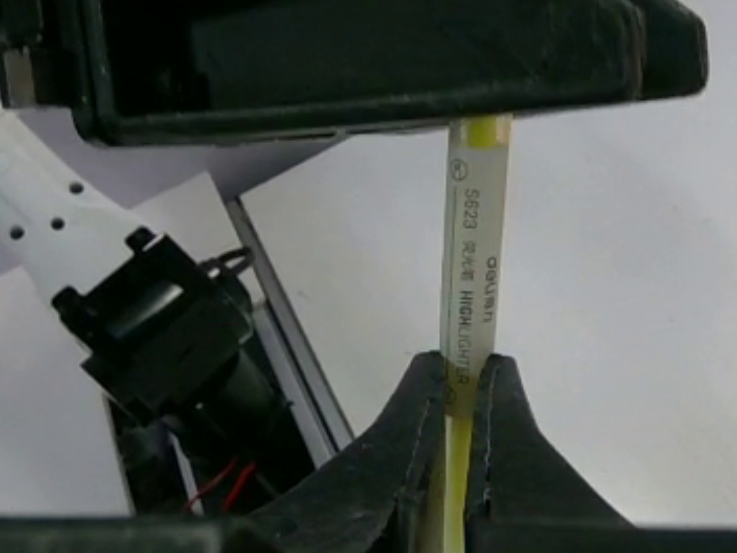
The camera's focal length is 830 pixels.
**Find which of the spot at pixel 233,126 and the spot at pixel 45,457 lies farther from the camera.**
The spot at pixel 45,457

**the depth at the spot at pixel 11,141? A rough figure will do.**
45 cm

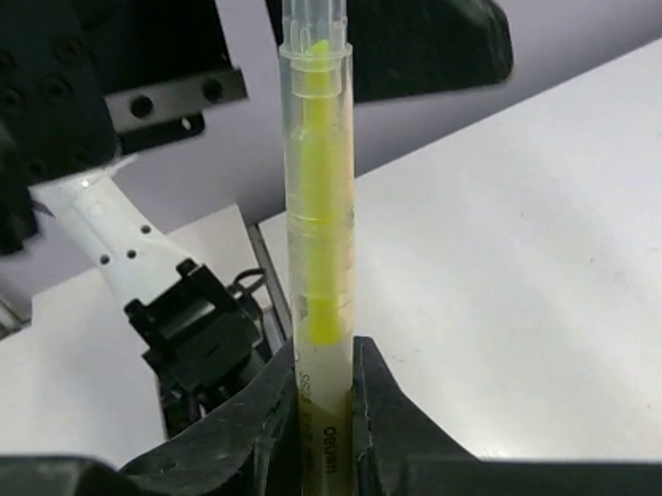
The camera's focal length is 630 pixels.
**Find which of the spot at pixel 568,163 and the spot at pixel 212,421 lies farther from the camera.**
The spot at pixel 568,163

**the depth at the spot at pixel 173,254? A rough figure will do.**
45 cm

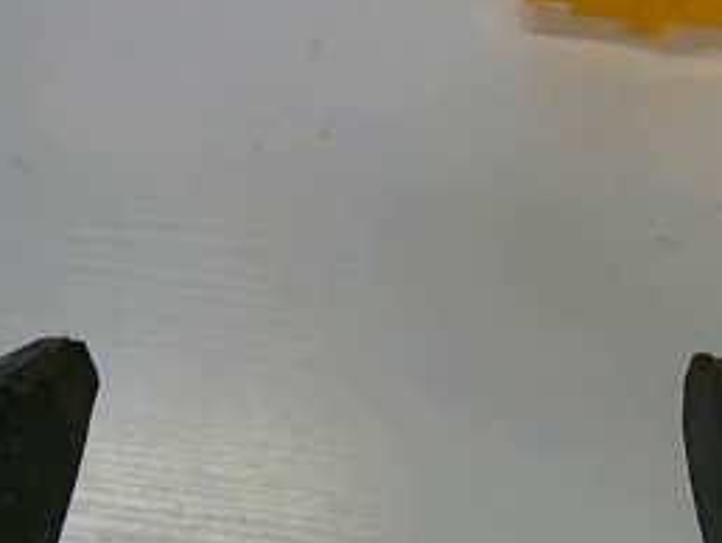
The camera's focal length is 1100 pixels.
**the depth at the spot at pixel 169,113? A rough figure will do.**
44 cm

